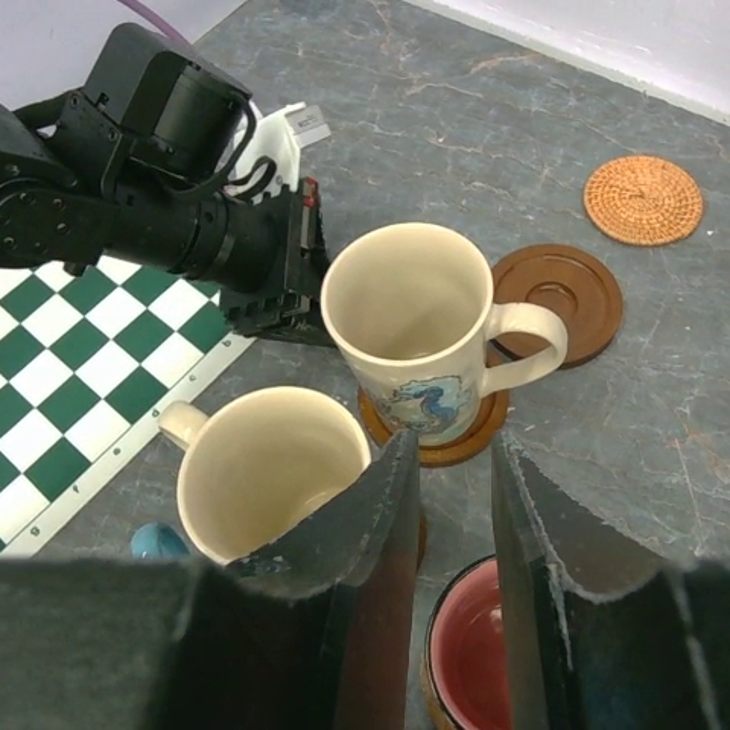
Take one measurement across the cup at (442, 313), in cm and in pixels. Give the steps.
Real size ≈ 8.8 cm
Opposite edges: (357, 373), (491, 279)
Size in pixels = √((491 − 357)² + (373 − 279)²) = 164 px
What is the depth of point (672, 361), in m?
0.490
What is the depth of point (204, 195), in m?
0.363
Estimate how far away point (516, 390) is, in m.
0.485
